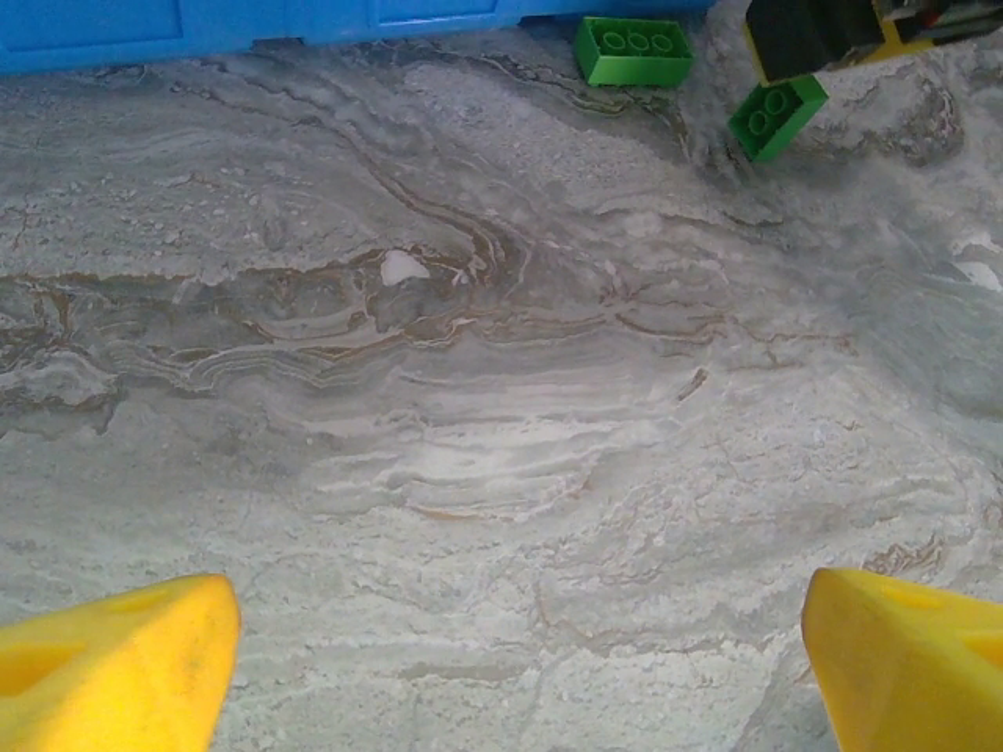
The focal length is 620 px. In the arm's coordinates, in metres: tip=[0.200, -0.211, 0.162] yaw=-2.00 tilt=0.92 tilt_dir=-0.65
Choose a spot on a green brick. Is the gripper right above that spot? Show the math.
Green brick: pixel (618, 50)
Spot straight below the gripper: (404, 644)
Gap right in the image: about 0.092 m
Gap up in the image: about 0.309 m
Image right, in the arm's axes = (cos(yaw), sin(yaw)) = (cos(-2.00), sin(-2.00)) = (-0.416, -0.909)
Image up, in the arm's axes = (-sin(yaw), cos(yaw)) = (0.909, -0.416)
Move = gap right * image right + gap up * image up = 0.092 * (-0.416, -0.909) + 0.309 * (0.909, -0.416) = (0.243, -0.212) m
Target = tip + move = (0.200, -0.211) + (0.243, -0.212) = (0.443, -0.423) m
Length of the move = sqrt(0.243^2 + (-0.212)^2) = 0.322 m
Lined up (within 0.02 m)? 0.322 >= 0.02, so no
